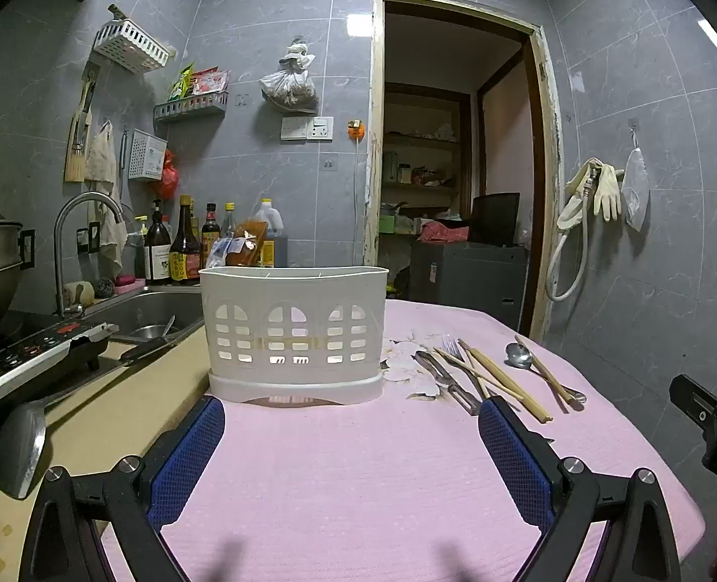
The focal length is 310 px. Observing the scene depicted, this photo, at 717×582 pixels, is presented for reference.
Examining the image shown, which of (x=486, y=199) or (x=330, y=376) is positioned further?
(x=486, y=199)

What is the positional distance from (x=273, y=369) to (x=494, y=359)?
311 mm

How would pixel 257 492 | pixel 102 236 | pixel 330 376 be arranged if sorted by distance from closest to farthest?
1. pixel 257 492
2. pixel 330 376
3. pixel 102 236

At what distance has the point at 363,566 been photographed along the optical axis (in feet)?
0.382

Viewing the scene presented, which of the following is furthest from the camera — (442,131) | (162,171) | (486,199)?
(442,131)

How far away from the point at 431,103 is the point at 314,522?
2621 millimetres

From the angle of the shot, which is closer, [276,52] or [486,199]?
[276,52]

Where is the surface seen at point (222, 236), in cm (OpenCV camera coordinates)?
(-44.7, -18.8, 94.4)

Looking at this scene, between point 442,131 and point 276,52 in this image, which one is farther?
point 442,131

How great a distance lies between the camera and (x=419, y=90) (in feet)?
6.575

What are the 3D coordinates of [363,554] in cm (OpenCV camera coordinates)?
(0.4, 14.5, 12.4)

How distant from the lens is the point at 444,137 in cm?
211.3

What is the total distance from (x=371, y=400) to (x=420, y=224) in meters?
2.021

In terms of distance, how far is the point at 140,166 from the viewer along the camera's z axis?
710 mm

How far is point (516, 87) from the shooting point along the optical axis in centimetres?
135.2

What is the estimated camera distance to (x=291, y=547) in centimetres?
12.5

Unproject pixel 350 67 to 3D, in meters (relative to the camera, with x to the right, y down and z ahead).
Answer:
(-0.021, -0.791, 0.877)

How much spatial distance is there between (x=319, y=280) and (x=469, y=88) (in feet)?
8.195

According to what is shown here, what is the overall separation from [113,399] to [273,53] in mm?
1164

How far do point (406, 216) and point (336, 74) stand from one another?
4.697 ft

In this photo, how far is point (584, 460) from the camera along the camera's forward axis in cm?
18.5

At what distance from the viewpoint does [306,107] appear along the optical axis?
0.869m

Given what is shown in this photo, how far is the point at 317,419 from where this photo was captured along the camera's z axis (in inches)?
10.26
